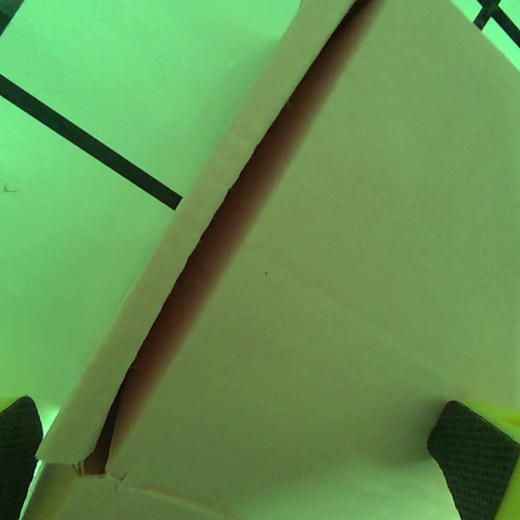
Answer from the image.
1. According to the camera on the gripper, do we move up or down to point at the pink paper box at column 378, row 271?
up
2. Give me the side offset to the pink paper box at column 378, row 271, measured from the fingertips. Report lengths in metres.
right by 0.031
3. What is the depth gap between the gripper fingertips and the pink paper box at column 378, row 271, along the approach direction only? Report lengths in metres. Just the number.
0.018
